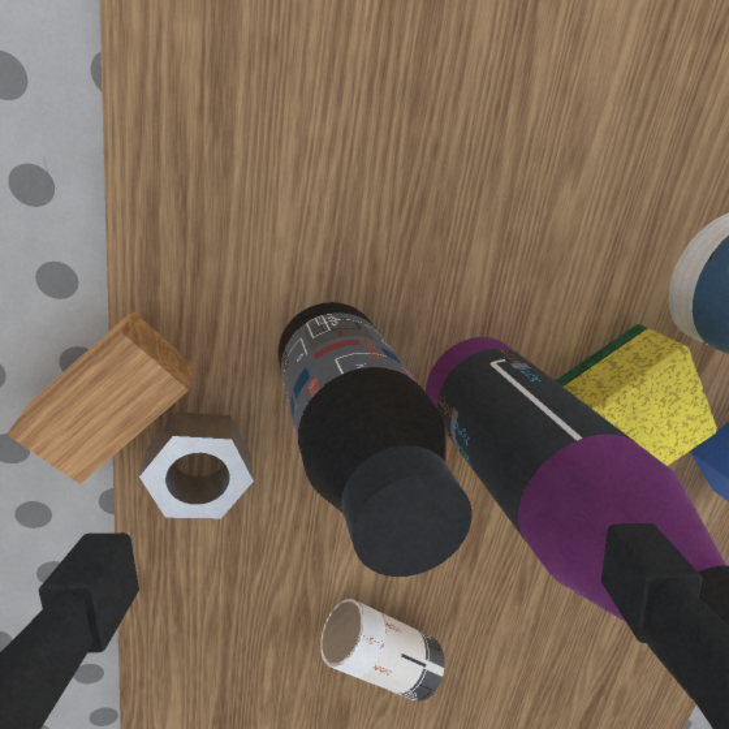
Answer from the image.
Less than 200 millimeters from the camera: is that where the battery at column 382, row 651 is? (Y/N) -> N.
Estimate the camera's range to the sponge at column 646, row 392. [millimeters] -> Approx. 240 millimeters.
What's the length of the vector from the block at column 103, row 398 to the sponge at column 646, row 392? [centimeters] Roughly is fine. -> Approx. 22 centimeters.
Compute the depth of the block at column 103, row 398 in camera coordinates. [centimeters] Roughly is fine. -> Approx. 19 centimeters.
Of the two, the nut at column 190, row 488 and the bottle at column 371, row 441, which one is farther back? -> The nut.
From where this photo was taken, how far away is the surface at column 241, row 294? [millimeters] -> Approx. 215 millimeters.
